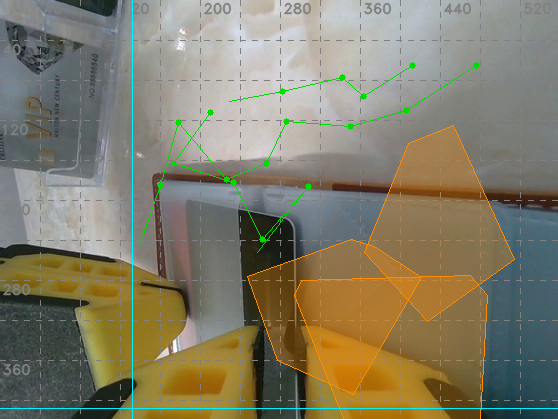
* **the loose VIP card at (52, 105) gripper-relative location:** Left by 5 inches, up by 2 inches and forward by 5 inches.
